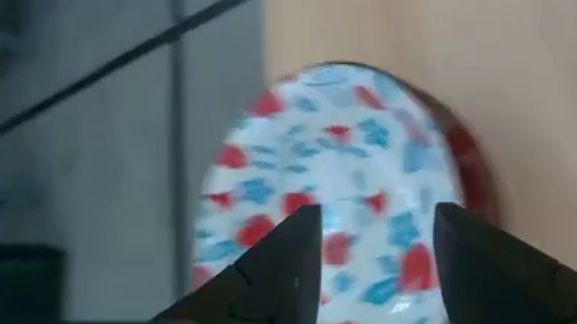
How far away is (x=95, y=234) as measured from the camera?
2394 millimetres

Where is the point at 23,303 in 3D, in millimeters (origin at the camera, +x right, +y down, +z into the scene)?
(-1251, 672, 2438)

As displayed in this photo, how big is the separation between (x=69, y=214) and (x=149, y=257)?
738 mm

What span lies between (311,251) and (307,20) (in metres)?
0.225

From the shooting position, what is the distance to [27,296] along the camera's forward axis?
244.7 centimetres

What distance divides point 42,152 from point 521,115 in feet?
9.997

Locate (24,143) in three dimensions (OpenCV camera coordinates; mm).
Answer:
(-1555, -114, 3014)

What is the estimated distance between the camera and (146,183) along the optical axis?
2165 millimetres

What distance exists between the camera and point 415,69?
232 mm

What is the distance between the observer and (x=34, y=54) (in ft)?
10.051

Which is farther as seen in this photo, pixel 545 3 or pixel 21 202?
pixel 21 202

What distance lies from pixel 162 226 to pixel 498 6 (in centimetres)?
197.1

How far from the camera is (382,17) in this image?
0.249m

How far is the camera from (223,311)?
0.203ft

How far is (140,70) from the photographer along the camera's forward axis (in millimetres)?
2292

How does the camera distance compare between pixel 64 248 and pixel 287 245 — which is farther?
pixel 64 248

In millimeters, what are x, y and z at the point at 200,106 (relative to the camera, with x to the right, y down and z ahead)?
(-349, -226, 1975)

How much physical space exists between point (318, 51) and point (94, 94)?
2.498 metres

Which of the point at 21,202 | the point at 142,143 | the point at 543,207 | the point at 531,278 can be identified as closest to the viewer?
the point at 531,278

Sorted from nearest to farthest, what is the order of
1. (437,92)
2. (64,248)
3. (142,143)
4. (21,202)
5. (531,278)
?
(531,278) < (437,92) < (142,143) < (64,248) < (21,202)

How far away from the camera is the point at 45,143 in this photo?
284.4 cm

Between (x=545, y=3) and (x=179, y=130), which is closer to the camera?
(x=545, y=3)

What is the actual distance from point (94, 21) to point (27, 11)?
0.898 m
